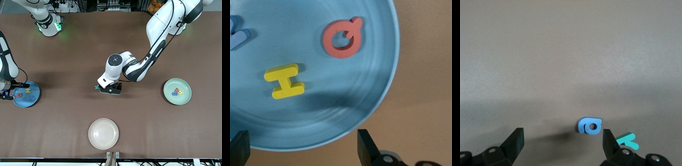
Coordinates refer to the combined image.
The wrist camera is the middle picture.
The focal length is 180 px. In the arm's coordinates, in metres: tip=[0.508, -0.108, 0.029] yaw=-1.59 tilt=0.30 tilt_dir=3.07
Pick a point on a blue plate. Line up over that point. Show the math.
Blue plate: pixel (376, 8)
Where the gripper would land: (305, 112)
Offset right in the picture ≈ 0.057 m
Offset up in the picture ≈ 0.104 m
Picture right, in the arm's axes = (cos(yaw), sin(yaw)) = (cos(-1.59), sin(-1.59)) = (-0.019, -1.000)
Picture up, in the arm's axes = (-sin(yaw), cos(yaw)) = (1.000, -0.019)
Move = offset right * picture right + offset up * picture up = 0.057 * (-0.019, -1.000) + 0.104 * (1.000, -0.019) = (0.103, -0.059) m
Goal = tip + move = (0.508, -0.108) + (0.103, -0.059) = (0.611, -0.167) m
Length of the move = sqrt(0.103^2 + (-0.059)^2) = 0.119 m
Lined up before the move (within 0.02 m)? 0.119 >= 0.02, so no
